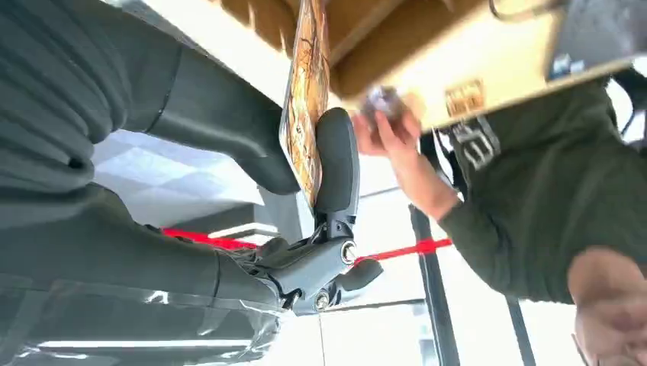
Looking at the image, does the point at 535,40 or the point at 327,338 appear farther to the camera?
the point at 327,338

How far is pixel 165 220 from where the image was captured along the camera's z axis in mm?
3519

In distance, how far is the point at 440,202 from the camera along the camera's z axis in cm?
77.4

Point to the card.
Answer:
(304, 106)

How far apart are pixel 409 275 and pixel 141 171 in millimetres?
2581

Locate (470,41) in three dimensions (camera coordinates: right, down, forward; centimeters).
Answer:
(18.2, -17.9, 40.7)

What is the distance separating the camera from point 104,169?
2.28 m

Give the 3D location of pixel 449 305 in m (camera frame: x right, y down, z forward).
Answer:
(1.132, 1.083, 2.958)

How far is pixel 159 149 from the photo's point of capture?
7.029 feet

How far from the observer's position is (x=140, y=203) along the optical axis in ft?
9.68

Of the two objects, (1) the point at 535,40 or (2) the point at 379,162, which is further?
(2) the point at 379,162

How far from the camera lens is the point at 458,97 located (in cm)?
52.5

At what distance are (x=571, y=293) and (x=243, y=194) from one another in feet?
8.98

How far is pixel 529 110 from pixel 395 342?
118.93 inches

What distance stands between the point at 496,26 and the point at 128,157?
2.33 metres

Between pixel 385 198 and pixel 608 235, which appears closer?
pixel 608 235

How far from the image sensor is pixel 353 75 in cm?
23.2

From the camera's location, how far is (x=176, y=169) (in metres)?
2.44
